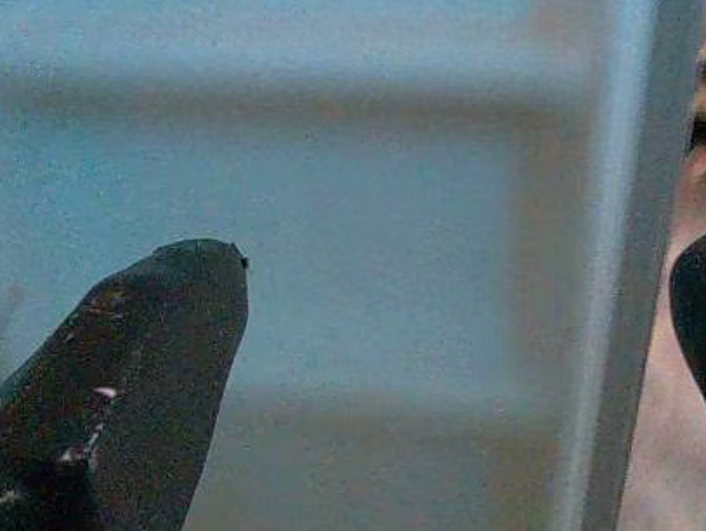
Camera-to-surface at 231,264 range?
10 cm
In terms of distance from the camera, does the surface at 179,271 exceed the surface at 42,446? Write 1 for yes and 0 for no.
1
Which is closer to the camera if you compare the surface at 705,384 and the surface at 63,354?
The surface at 63,354
Distance, the surface at 231,264 to the surface at 63,354?
3 cm
In this picture, how far from the camera is the surface at 203,328?
9 cm
Estimate, in the real 3D scene, the distance from the surface at 203,328 to the surface at 42,446.
3 cm
Distance of the surface at 181,399 from the lens?
8 cm
